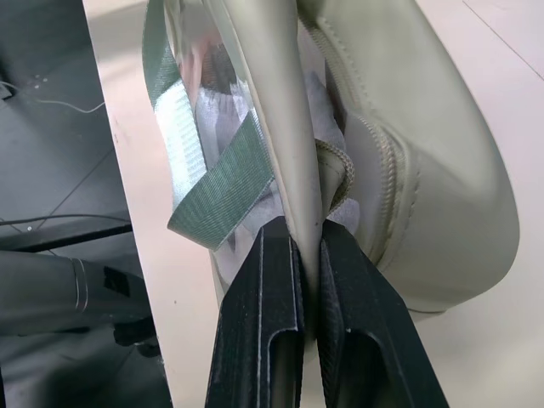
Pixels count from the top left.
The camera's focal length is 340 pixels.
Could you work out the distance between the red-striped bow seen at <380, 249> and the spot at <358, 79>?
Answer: There isn't a red-striped bow in this view.
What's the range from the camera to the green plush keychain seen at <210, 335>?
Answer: I can't find the green plush keychain in this picture.
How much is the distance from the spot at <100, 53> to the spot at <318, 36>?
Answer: The 3D distance between the spot at <100, 53> and the spot at <318, 36> comes to 28.5 cm.
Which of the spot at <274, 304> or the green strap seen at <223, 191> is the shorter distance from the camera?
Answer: Between the green strap seen at <223, 191> and the spot at <274, 304>, the nearer to the camera turns out to be the spot at <274, 304>.
